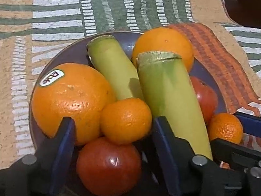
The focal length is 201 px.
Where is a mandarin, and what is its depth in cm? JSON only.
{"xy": [126, 120], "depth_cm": 12.0}
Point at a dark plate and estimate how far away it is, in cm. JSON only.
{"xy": [68, 54], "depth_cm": 21.1}
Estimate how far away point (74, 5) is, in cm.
30.9
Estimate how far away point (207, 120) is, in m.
0.155
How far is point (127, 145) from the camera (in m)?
0.133
